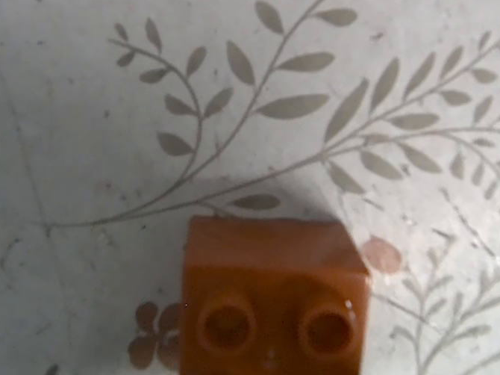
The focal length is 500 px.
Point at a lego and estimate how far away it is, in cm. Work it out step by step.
Position in the image: (274, 278)
Endpoints: (179, 327), (363, 337)
Size in the image = sqrt((363 - 179)**2 + (337 - 327)**2) = 184 px
Real size ~ 2.9 cm
Distance from the camera = focal length * real size / size in the image = 500 * 2.9 / 184 = 7.9 cm
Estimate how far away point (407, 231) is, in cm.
10.2
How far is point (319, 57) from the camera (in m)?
0.094
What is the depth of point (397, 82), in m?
0.096
